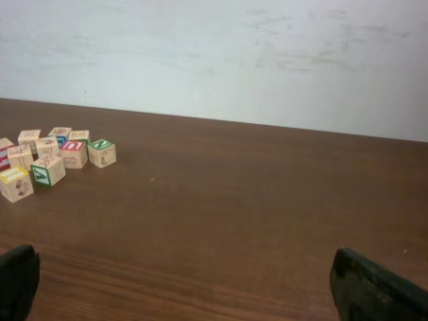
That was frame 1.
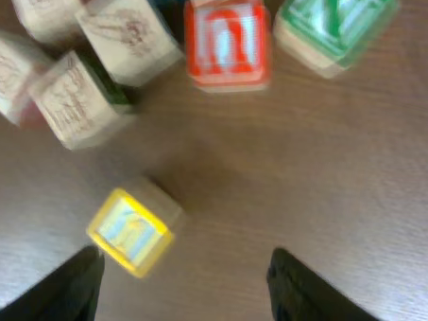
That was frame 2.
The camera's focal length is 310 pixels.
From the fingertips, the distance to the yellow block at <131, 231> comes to 2 inches.
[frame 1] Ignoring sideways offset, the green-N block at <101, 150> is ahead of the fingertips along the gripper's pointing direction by 13 inches.
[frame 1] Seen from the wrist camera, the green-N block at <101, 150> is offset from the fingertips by 5 inches to the left.
